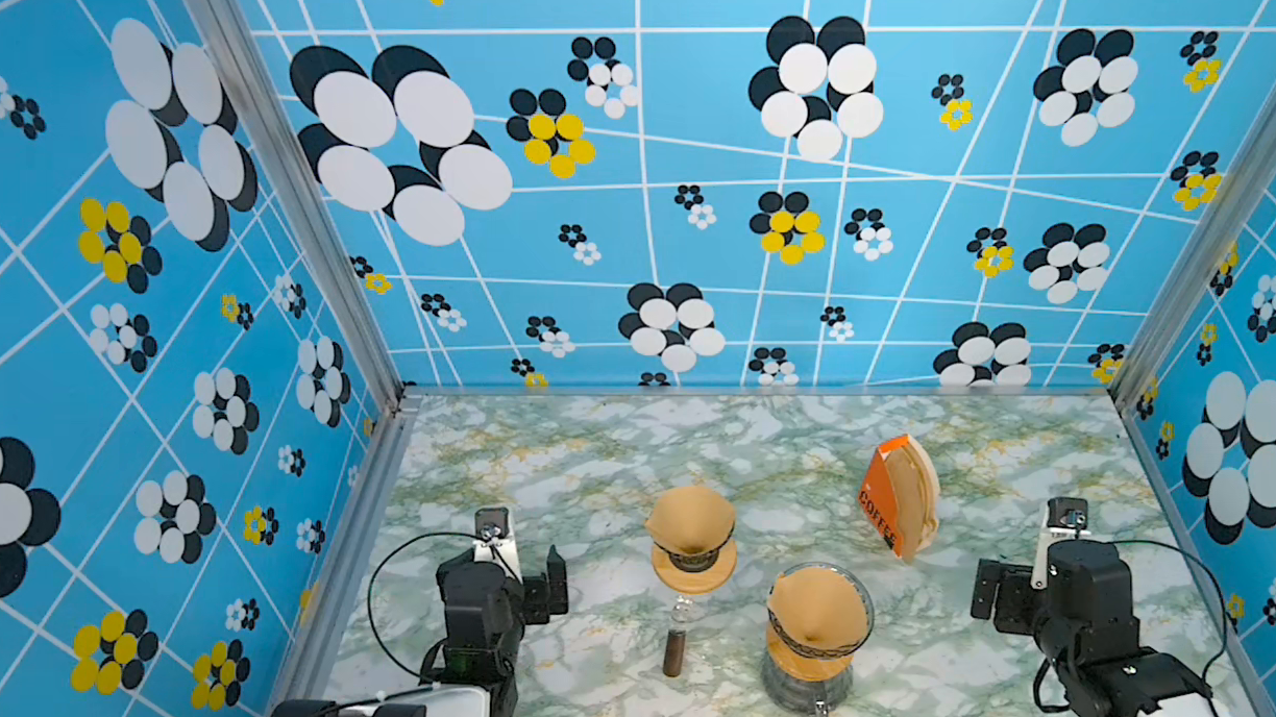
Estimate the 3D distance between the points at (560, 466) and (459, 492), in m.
0.148
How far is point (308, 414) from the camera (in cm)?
105.5
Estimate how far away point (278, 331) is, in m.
1.005
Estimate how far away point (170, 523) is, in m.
0.781
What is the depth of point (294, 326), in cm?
100.6
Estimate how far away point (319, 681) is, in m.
0.946
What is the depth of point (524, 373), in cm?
124.9
